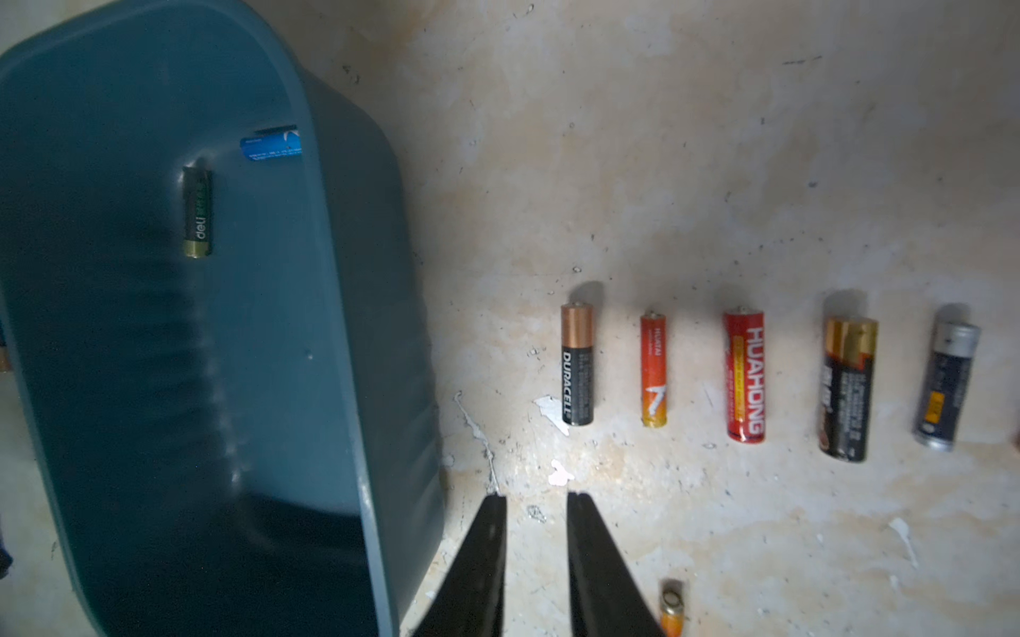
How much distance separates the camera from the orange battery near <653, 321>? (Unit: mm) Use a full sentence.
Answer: From the lens, the orange battery near <653, 321> is about 142 mm away.
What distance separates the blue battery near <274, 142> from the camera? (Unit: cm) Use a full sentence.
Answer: The blue battery near <274, 142> is at a depth of 16.9 cm.
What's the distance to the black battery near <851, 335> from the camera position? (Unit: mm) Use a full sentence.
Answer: The black battery near <851, 335> is at a depth of 126 mm.
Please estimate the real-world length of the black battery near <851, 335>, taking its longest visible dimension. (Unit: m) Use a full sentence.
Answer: The longest visible dimension of the black battery near <851, 335> is 0.049 m.
